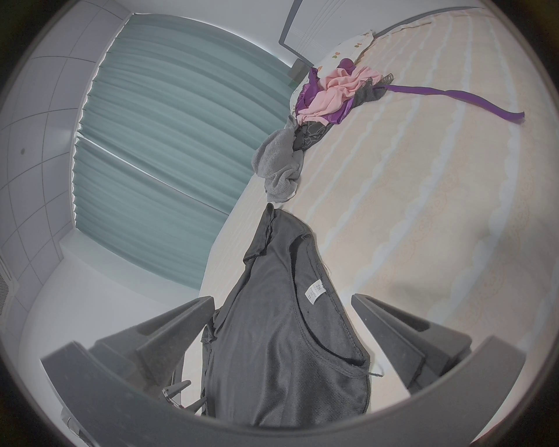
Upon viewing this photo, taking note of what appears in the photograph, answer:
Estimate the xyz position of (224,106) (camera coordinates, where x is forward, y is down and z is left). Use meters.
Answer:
(1.168, -1.124, 0.524)

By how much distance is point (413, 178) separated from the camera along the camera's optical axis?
127mm

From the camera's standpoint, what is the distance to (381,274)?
0.124 metres

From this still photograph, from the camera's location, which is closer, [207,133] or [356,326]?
[356,326]

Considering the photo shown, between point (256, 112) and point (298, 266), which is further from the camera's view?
point (256, 112)

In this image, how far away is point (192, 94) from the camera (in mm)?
1039

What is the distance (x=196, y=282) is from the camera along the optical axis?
227.1 centimetres

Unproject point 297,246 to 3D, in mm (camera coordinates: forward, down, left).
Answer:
(250, 38, -32)

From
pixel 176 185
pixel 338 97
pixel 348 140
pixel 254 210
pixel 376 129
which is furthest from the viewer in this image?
pixel 176 185

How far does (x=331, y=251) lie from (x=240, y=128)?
5.096 feet

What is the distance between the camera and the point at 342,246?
182 millimetres

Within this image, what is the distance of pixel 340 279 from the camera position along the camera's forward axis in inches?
6.39

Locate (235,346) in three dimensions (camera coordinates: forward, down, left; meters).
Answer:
(0.270, 0.271, 0.097)

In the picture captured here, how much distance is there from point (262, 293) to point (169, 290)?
8.710 ft

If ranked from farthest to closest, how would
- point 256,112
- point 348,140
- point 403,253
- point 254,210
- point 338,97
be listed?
point 256,112, point 254,210, point 338,97, point 348,140, point 403,253

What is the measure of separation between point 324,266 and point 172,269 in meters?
2.638

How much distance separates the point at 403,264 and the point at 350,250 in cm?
6.5

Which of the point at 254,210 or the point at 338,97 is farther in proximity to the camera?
the point at 254,210

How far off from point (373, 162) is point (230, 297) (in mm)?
441

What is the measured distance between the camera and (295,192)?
14.34 inches

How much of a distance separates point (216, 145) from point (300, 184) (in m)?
1.386

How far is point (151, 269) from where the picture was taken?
196.5 centimetres

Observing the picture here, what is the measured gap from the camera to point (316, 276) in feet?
0.633
